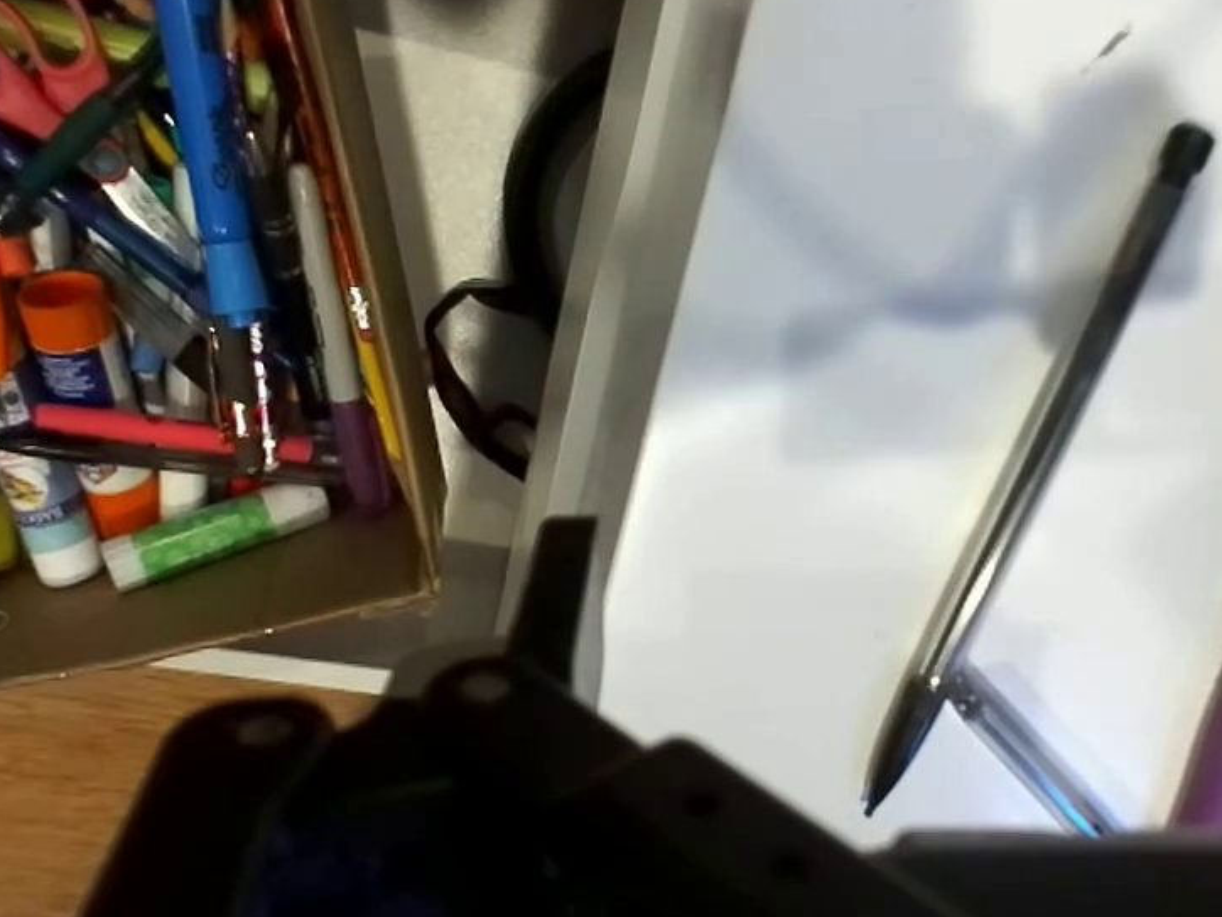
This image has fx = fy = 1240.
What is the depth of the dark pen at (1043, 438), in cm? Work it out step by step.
True size: about 14.4 cm
Endpoints: (864, 808), (1196, 126)
Size in the image = sqrt((1196 - 864)^2 + (808 - 126)^2) = 759 px
Distance = focal length * true size / size in the image = 1240 * 14.4 / 759 = 23.5 cm
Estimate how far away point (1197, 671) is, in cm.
25.6
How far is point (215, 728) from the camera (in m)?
0.107
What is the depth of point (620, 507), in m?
0.230
